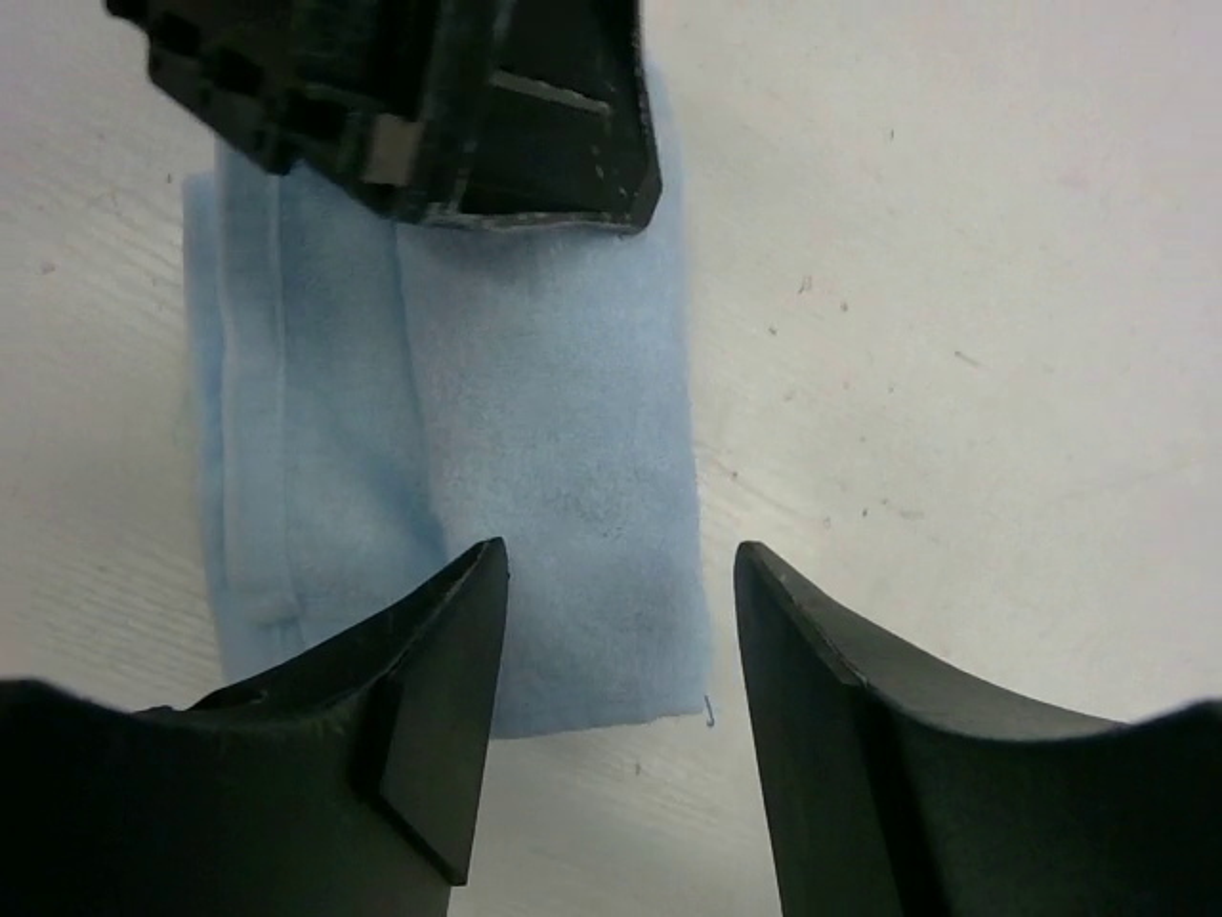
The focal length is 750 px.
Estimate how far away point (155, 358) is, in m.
0.20
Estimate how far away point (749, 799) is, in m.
0.23
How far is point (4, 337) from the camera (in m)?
0.20
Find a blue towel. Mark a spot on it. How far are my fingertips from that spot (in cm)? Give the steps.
Where the fingertips would meet: at (619, 561), depth ≈ 14.9 cm
Blue towel: at (447, 390), depth ≈ 17.0 cm
Forward = object depth - fingertip depth = 17.0 - 14.9 = 2.1 cm
Right of the fingertips ≈ -3.9 cm
Down from the fingertips ≈ -3.6 cm
Distance = √(forward² + right² + down²) = √(2.1² + (-3.9)² + (-3.6)²) = 5.7 cm
